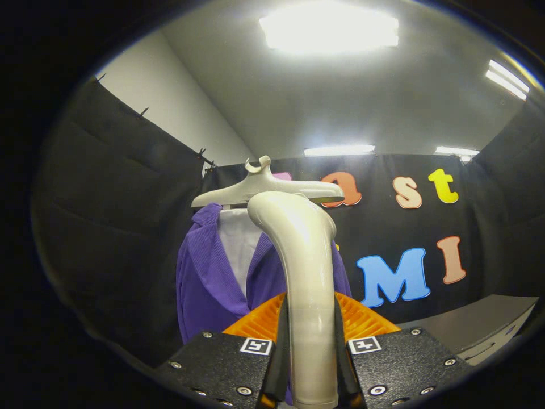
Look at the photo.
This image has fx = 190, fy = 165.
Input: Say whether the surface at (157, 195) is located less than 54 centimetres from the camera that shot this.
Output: No.
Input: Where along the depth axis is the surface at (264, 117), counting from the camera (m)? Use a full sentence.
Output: The surface at (264, 117) appears at a camera distance of 2.562 metres.
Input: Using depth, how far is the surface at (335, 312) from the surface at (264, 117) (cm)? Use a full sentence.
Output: The actual distance between the surface at (335, 312) and the surface at (264, 117) is close to 294.0 centimetres.
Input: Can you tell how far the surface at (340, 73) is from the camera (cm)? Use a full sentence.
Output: The surface at (340, 73) has a depth from the camera of 154.3 centimetres.
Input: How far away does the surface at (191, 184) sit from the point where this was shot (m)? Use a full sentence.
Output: Relative to the camera, the surface at (191, 184) sits at a depth of 1.217 metres.
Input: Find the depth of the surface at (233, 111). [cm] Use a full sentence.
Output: Along the camera's viewing axis, the surface at (233, 111) is 242.1 centimetres out.
